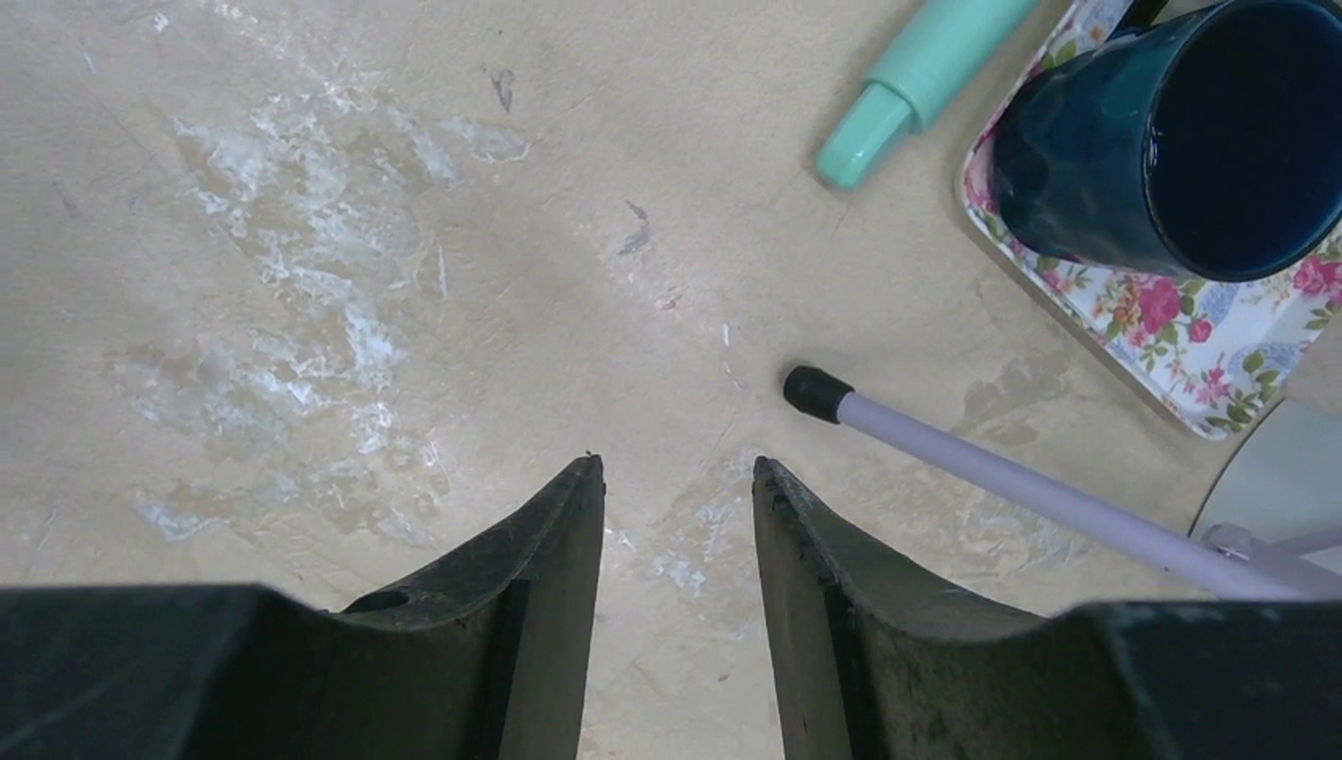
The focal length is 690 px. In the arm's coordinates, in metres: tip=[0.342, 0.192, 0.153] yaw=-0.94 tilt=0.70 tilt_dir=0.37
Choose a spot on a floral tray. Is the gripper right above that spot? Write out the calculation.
Floral tray: pixel (1209, 341)
Going straight down, the gripper lands at: (603, 406)
Error right in the picture ≈ 0.301 m
Error up in the picture ≈ 0.024 m
Picture right, in the arm's axes = (cos(yaw), sin(yaw)) = (cos(-0.94), sin(-0.94)) = (0.590, -0.808)
Picture up, in the arm's axes = (-sin(yaw), cos(yaw)) = (0.808, 0.590)
Move = error right × picture right + error up × picture up = 0.301 × (0.590, -0.808) + 0.024 × (0.808, 0.590) = (0.197, -0.229) m
New position = tip + move = (0.342, 0.192) + (0.197, -0.229) = (0.539, -0.037) m
Length of the move = √(0.197² + (-0.229)²) = 0.302 m
Lined up (within 0.02 m)? 0.302 ≥ 0.02, so no
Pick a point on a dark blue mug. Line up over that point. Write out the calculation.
Dark blue mug: pixel (1167, 149)
Going straight down, the gripper lands at: (603, 406)
Error right in the picture ≈ 0.234 m
Error up in the picture ≈ 0.107 m
Picture right, in the arm's axes = (cos(yaw), sin(yaw)) = (cos(-0.94), sin(-0.94)) = (0.590, -0.808)
Picture up, in the arm's axes = (-sin(yaw), cos(yaw)) = (0.808, 0.590)
Move = error right × picture right + error up × picture up = 0.234 × (0.590, -0.808) + 0.107 × (0.808, 0.590) = (0.225, -0.126) m
New position = tip + move = (0.342, 0.192) + (0.225, -0.126) = (0.567, 0.066) m
Length of the move = √(0.225² + (-0.126)²) = 0.258 m
Lined up before moving (within 0.02 m)? 0.258 ≥ 0.02, so no
